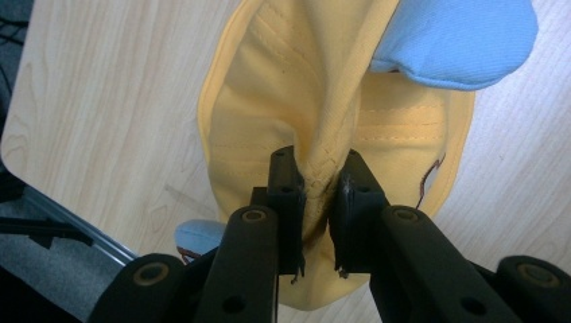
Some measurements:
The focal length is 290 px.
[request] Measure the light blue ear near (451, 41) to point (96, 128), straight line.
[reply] Best guess: 31cm.
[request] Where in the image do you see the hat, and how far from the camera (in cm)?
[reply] (283, 115), 13cm
